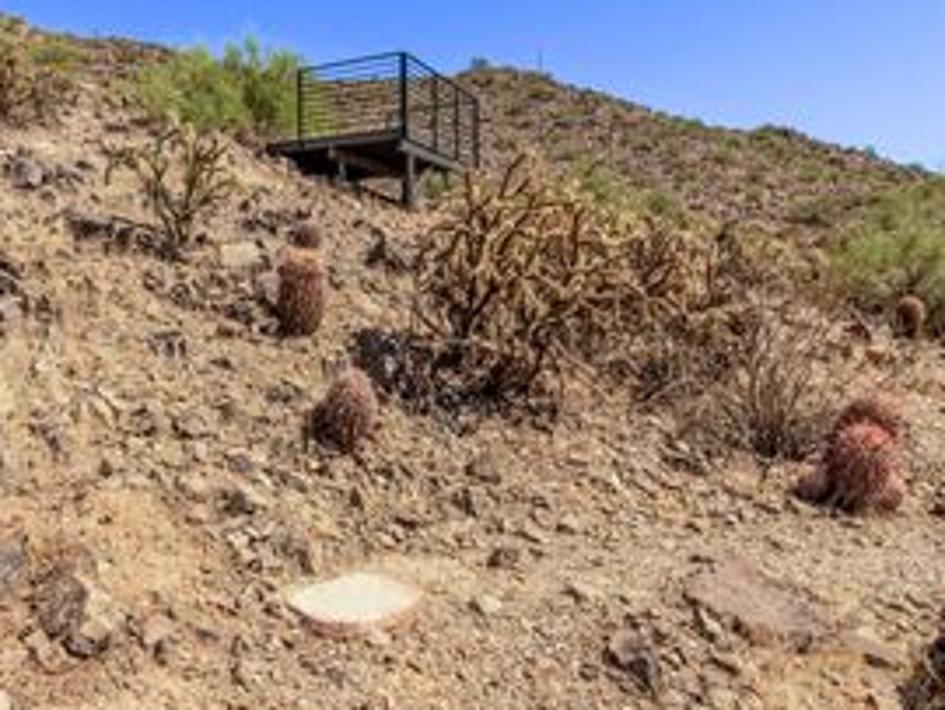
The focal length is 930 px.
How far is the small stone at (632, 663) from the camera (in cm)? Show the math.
Edge pixels: (642, 628), (642, 691)
Actual size ≈ 23.6 cm
Size in the image = 691 − 628 = 63 px
Depth = focal length × actual size ÷ size in the image = 930 × 23.6 ÷ 63 = 348.4 cm
